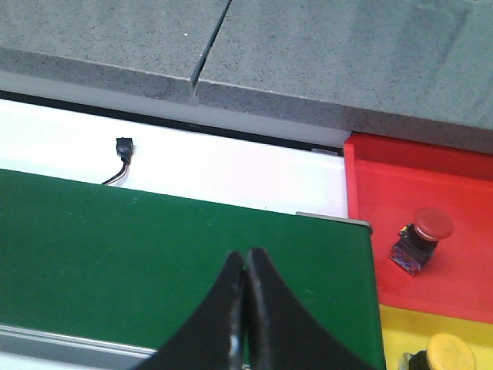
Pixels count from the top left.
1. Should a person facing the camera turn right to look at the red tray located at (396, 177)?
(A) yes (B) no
B
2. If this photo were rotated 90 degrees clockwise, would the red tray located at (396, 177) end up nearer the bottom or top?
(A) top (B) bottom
B
